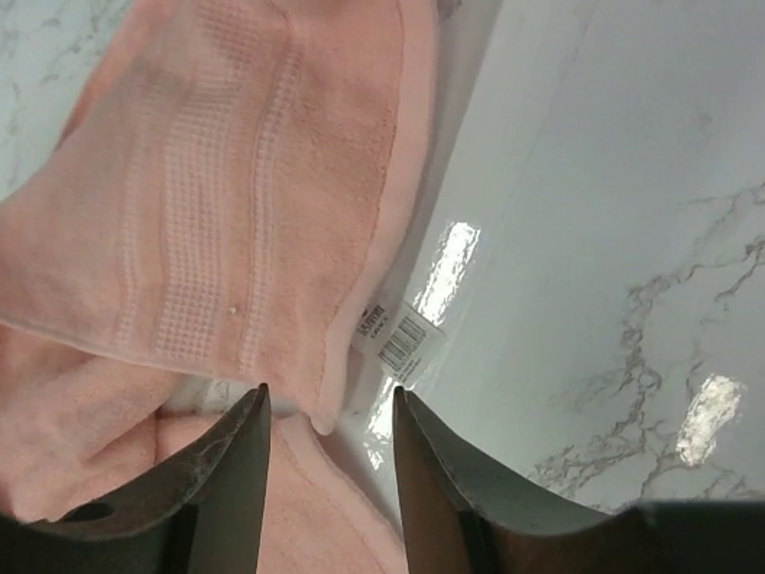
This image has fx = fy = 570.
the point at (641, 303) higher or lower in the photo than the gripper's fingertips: higher
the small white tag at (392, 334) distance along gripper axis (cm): 7.8
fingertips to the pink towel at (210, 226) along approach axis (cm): 12.3
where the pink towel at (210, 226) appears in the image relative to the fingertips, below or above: above
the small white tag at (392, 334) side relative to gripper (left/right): right
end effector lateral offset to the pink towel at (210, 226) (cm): left: 5.6
